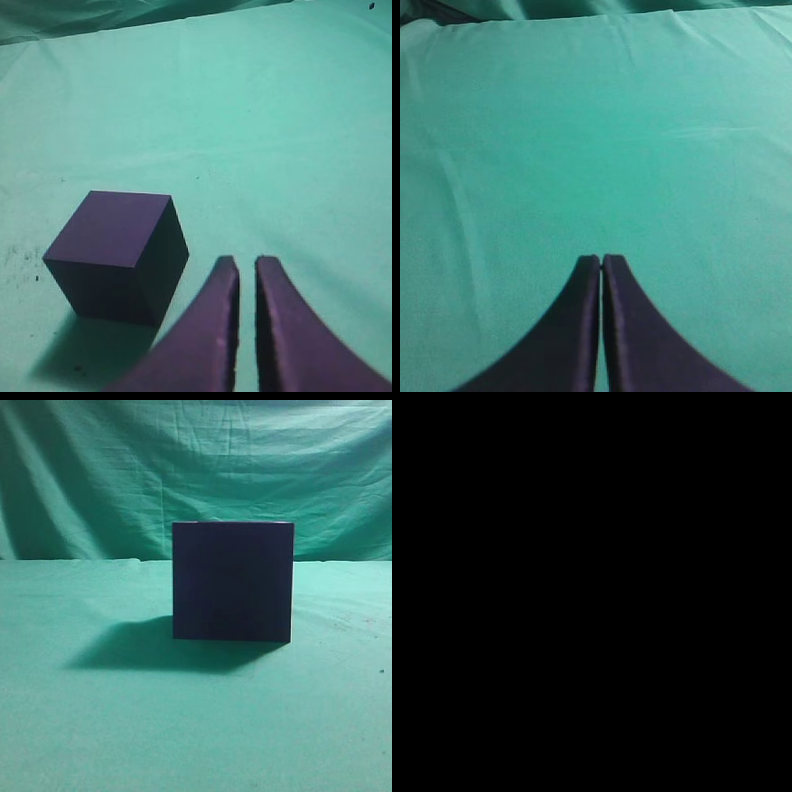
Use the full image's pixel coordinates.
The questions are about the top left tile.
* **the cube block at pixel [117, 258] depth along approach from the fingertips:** 8.8 cm.
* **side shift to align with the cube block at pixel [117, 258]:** 6.2 cm to the left.
